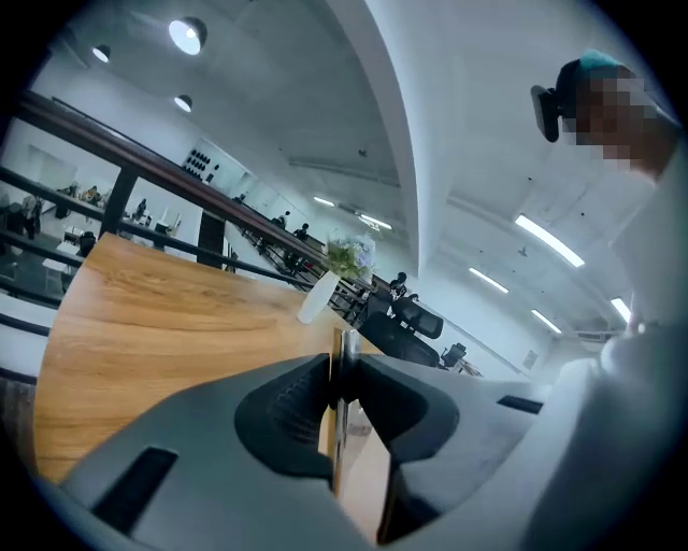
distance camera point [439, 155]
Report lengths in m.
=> 1.57 metres
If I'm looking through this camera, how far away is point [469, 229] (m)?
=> 3.27 metres
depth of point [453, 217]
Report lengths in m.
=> 3.31 metres
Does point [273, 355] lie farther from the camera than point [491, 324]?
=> no
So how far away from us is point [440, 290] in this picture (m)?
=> 4.83 metres
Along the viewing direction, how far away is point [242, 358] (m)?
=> 0.26 metres
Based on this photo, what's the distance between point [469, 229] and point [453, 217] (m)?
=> 0.51 metres
